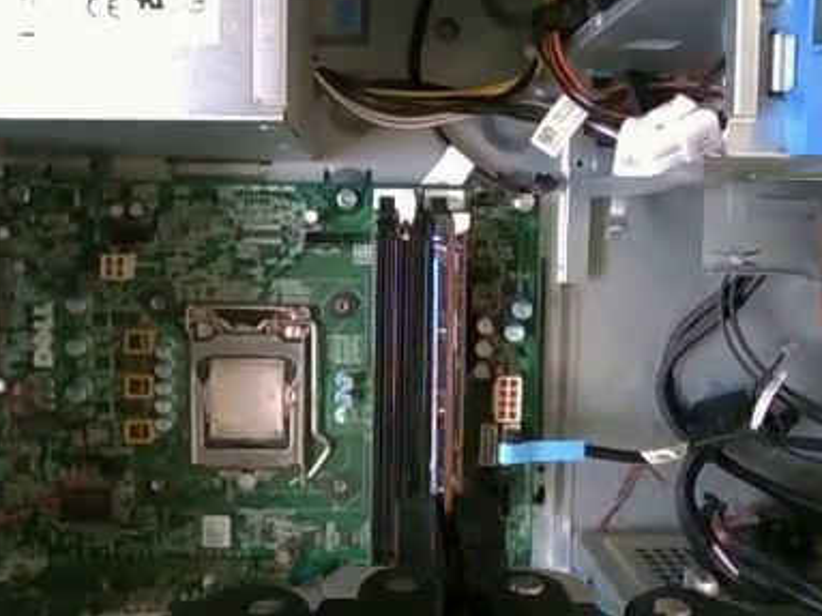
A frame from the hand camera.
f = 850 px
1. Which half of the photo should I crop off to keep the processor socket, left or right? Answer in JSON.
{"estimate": "right"}
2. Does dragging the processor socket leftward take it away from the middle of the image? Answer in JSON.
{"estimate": "yes"}
